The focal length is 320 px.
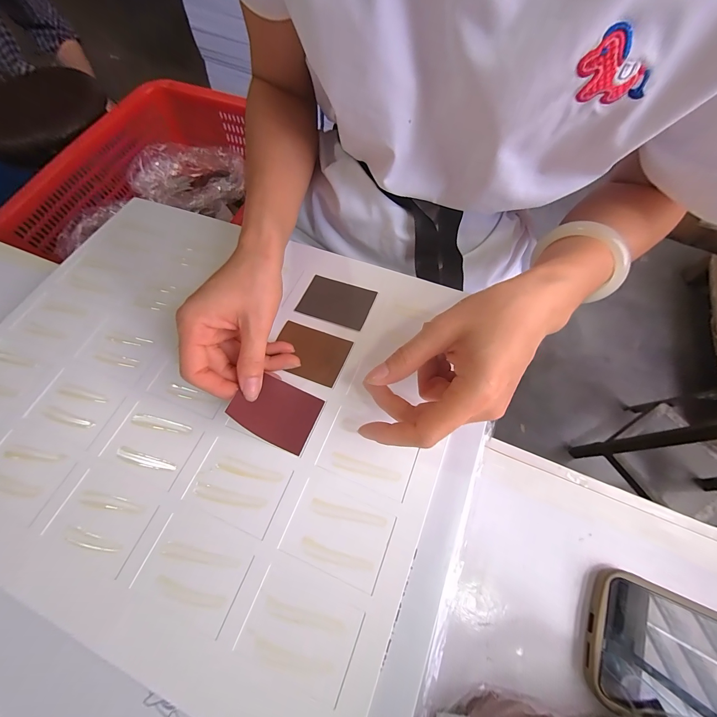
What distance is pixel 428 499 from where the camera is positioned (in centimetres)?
23.3

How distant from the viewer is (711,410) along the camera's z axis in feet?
3.037

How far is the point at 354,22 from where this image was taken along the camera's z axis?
0.178 meters

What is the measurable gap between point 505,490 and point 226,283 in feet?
0.899

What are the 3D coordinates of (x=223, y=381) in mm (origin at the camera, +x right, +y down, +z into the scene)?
(-103, 18, 243)

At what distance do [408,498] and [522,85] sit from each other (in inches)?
10.40

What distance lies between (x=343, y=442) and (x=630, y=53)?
27.4 cm

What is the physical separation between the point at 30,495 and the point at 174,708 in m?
0.184

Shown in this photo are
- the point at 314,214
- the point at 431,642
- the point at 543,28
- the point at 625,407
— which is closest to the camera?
the point at 543,28

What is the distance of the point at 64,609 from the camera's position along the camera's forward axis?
0.716ft

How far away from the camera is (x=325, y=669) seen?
0.195 metres

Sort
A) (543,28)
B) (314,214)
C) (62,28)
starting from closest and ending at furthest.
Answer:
(543,28) → (314,214) → (62,28)

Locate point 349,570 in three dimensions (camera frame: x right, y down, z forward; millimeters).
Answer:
(-6, 144, 216)

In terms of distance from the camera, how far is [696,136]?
211 mm

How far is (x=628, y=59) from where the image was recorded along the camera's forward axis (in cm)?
15.5

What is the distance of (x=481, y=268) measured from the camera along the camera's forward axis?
13.18 inches

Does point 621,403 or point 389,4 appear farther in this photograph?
point 621,403

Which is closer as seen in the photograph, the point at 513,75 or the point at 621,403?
the point at 513,75

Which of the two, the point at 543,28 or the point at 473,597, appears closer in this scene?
the point at 543,28

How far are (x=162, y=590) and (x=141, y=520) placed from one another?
1.96 inches

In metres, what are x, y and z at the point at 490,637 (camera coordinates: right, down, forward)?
(0.093, 0.196, 0.224)

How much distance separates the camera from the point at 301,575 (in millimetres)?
216

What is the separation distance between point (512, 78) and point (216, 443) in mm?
308
